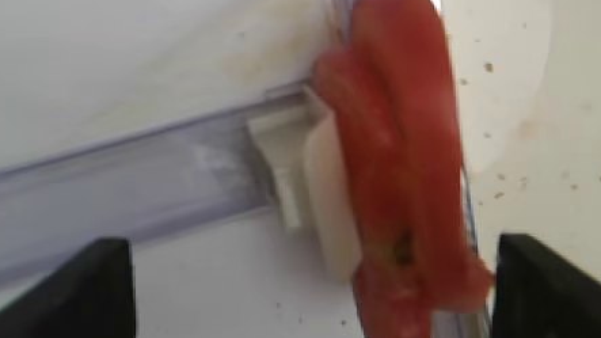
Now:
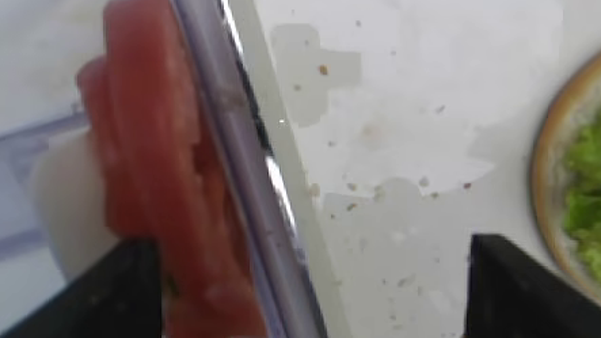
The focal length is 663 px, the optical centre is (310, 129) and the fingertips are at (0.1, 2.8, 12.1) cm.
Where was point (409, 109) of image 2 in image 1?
[560, 105]
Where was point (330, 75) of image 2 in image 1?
[494, 72]
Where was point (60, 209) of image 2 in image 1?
[323, 185]
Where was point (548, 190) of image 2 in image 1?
out of view
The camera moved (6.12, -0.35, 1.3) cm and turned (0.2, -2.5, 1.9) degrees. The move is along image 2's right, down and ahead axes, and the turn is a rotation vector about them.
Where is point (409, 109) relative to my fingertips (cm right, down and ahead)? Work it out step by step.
In image 1: (560, 105)
Lens distortion: small
With the camera's turn undone = (560, 105) rotated by (-0.2, 2.5, -1.9) degrees = (593, 98)
Parallax in x = 593 - 409 = 184 px
Pixels from centre = 593 - 310 = 283 px
Depth = (focal length × move right - pixels from centre × move ahead) / parallax = (663 × 6.12 - 283 × 1.3) / 184 = (4057.56 - 367.9) / 184 = 3689.66 / 184 = 20.1 cm
Right of the camera = (x - centre x) × depth / focal length = (409 - 310) × 20.1 / 663 = 3.0 cm
Down from the camera = (y - centre y) × depth / focal length = (109 - 129) × 20.1 / 663 = -0.6 cm
From the fingertips = (right, down, depth) - fingertips = (3.0, -0.6, 20.1) - (0.1, 2.8, 12.1) = (2.9, -3.4, 8.0) cm
Would the fingertips close on that exact spot? no
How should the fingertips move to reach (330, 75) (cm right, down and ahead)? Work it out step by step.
In image 1: (494, 72)
Lens distortion: small
With the camera's turn undone = (494, 72) rotated by (-0.2, 2.5, -1.9) degrees = (523, 67)
Parallax in x = 523 - 330 = 193 px
Pixels from centre = 523 - 310 = 213 px
Depth = (focal length × move right - pixels from centre × move ahead) / parallax = (663 × 6.12 - 213 × 1.3) / 193 = (4057.56 - 276.9) / 193 = 3780.66 / 193 = 19.6 cm
Right of the camera = (x - centre x) × depth / focal length = (330 - 310) × 19.6 / 663 = 0.6 cm
Down from the camera = (y - centre y) × depth / focal length = (75 - 129) × 19.6 / 663 = -1.6 cm
From the fingertips = (right, down, depth) - fingertips = (0.6, -1.6, 19.6) - (0.1, 2.8, 12.1) = (0.5, -4.4, 7.5) cm
Would the fingertips close on that exact spot? no
